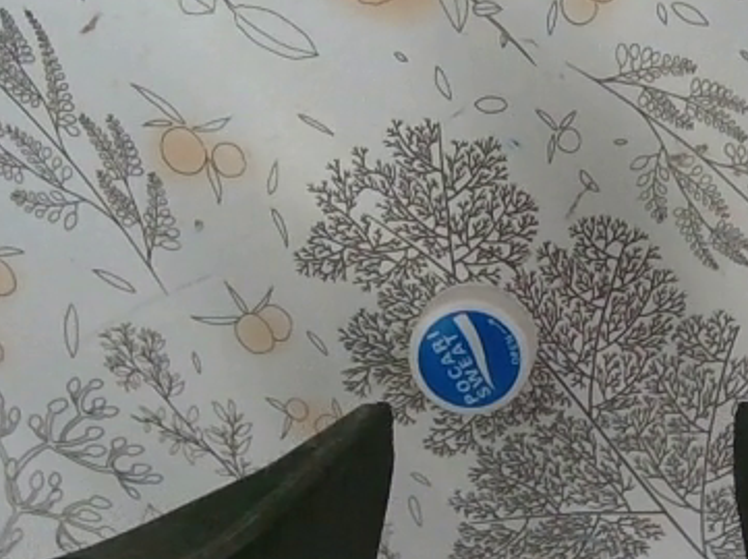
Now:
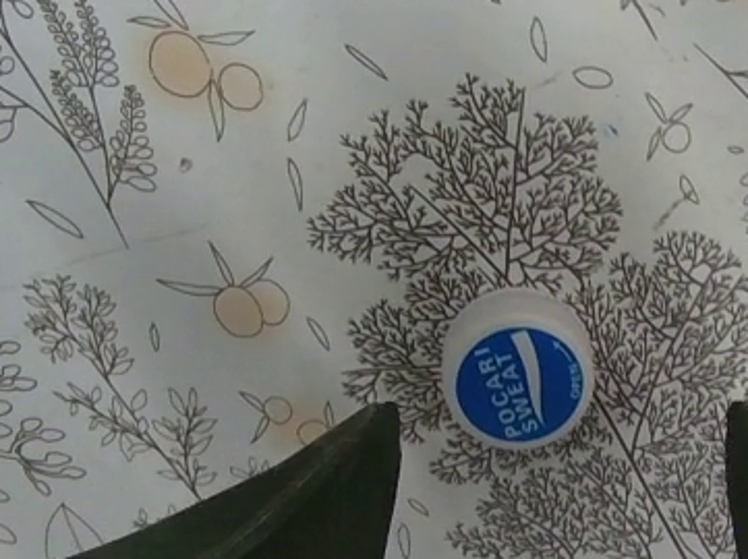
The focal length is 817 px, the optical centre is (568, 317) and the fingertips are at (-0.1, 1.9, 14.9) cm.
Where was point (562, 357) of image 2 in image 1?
[498, 330]
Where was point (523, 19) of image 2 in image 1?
[427, 70]
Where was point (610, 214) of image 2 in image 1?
[527, 211]
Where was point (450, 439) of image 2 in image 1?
[436, 418]
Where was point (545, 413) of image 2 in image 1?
[494, 379]
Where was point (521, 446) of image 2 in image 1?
[483, 412]
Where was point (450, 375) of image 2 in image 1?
[414, 359]
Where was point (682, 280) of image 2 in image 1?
[600, 257]
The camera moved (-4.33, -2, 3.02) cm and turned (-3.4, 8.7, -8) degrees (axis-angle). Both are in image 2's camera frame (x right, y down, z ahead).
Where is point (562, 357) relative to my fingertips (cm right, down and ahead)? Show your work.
Match in image 1: (498, 330)
Lens distortion: small
With the camera's turn undone = (498, 330) rotated by (3.4, -8.7, 8) degrees = (373, 262)
Shift in x = 373 − 562 = -189 px
Pixels from centre = 373 − 568 = -195 px
Depth = (focal length × move right − pixels from centre × move ahead) ÷ shift = (817 × (-4.33) − (-195) × 3.02) ÷ (-189) = (-3537.61 − (-588.9)) ÷ (-189) = -2948.71 ÷ (-189) = 15.6 cm
Right of the camera = (x − centre x) × depth ÷ focal length = (562 − 568) × 15.6 ÷ 817 = -0.1 cm
Down from the camera = (y − centre y) × depth ÷ focal length = (357 − 317) × 15.6 ÷ 817 = 0.8 cm
Offset = (right, down, depth) − fingertips = (-0.1, 0.8, 15.6) − (-0.1, 1.9, 14.9) = (0.0, -1.1, 0.7) cm
If I closed now, would that point be between the fingertips? maybe
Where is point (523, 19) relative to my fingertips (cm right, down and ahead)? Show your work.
Match in image 1: (427, 70)
Lens distortion: small
With the camera's turn undone = (427, 70) rotated by (3.4, -8.7, 8) degrees = (333, -21)
Shift in x = 333 − 523 = -190 px
Pixels from centre = 333 − 568 = -235 px
Depth = (focal length × move right − pixels from centre × move ahead) ÷ shift = (817 × (-4.33) − (-235) × 3.02) ÷ (-190) = (-3537.61 − (-709.7)) ÷ (-190) = -2827.91 ÷ (-190) = 14.9 cm
Right of the camera = (x − centre x) × depth ÷ focal length = (523 − 568) × 14.9 ÷ 817 = -0.8 cm
Down from the camera = (y − centre y) × depth ÷ focal length = (19 − 317) × 14.9 ÷ 817 = -5.4 cm
Offset = (right, down, depth) − fingertips = (-0.8, -5.4, 14.9) − (-0.1, 1.9, 14.9) = (-0.7, -7.3, 0.0) cm
If I closed now, would that point be between the fingertips? no
